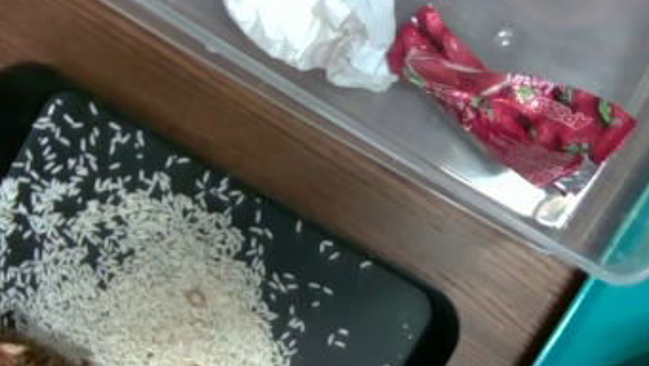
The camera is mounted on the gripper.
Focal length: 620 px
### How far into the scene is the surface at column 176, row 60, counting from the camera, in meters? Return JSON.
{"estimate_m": 0.360}

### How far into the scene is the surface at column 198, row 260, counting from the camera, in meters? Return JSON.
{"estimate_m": 0.359}

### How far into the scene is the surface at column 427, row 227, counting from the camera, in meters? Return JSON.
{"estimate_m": 0.355}

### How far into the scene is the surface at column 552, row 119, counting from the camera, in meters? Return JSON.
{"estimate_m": 0.300}

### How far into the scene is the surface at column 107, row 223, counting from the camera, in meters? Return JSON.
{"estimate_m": 0.362}

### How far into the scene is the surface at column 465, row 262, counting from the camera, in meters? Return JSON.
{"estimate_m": 0.355}

